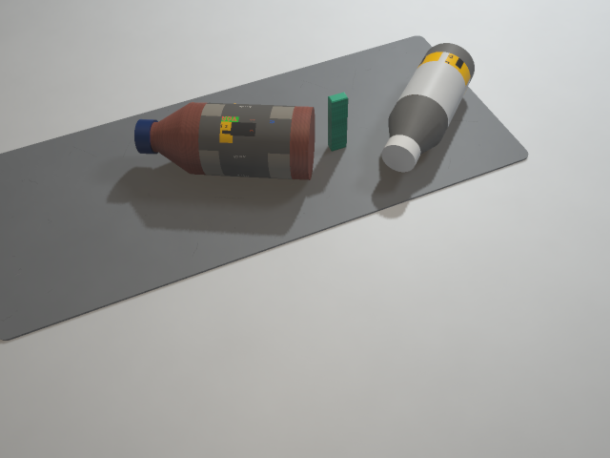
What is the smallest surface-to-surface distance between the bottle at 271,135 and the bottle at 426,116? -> 6.0cm
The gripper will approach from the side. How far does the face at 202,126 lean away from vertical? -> 64 deg
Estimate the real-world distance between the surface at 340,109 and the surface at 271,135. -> 6.9cm
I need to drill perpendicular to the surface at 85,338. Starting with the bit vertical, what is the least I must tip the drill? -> 0 deg
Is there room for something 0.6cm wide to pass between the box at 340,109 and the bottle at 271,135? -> Yes
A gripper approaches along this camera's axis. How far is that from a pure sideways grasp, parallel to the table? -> 54 deg
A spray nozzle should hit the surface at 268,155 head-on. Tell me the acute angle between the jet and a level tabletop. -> 25 deg
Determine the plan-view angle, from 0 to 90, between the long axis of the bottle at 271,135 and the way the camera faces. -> 81 deg
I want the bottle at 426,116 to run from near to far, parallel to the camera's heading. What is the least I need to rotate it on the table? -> 30 deg
